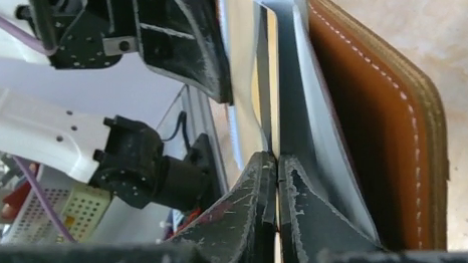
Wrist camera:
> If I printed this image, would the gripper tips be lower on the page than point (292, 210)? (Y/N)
N.
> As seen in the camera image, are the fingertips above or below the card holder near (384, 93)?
Below.
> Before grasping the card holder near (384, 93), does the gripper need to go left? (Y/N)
N.
